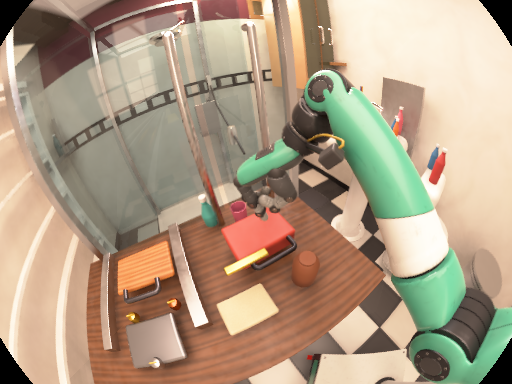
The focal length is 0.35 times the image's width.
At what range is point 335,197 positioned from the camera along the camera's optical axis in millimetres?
1834

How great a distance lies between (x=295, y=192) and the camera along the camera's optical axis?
318 mm

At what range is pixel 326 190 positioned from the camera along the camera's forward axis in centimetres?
194.2

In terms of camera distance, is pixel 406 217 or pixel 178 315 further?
pixel 178 315

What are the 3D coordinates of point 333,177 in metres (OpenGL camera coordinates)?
(0.948, 0.177, -2.024)

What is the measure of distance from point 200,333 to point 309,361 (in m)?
0.907

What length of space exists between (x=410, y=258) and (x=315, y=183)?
2.035 metres

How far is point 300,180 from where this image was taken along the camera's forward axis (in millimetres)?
2152

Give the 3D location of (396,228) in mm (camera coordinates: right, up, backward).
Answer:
(142, -37, -137)

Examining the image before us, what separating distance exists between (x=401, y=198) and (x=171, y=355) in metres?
0.535

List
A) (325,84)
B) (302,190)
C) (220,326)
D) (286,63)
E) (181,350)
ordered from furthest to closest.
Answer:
(302,190)
(286,63)
(220,326)
(181,350)
(325,84)

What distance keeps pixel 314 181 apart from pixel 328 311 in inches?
73.85

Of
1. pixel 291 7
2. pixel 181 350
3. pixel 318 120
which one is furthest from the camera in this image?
pixel 291 7

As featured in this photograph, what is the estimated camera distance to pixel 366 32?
0.805 meters

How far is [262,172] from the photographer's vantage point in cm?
28.8

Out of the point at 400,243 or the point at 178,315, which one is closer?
the point at 400,243

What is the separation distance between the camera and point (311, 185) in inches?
80.63

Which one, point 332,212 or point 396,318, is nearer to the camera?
point 396,318

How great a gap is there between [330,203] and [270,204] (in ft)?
5.333

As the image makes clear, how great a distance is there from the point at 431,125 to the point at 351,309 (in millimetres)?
1344

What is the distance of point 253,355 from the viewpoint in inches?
11.56

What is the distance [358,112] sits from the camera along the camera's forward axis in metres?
0.164

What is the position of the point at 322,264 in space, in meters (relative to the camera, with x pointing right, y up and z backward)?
(0.196, -0.214, -0.469)
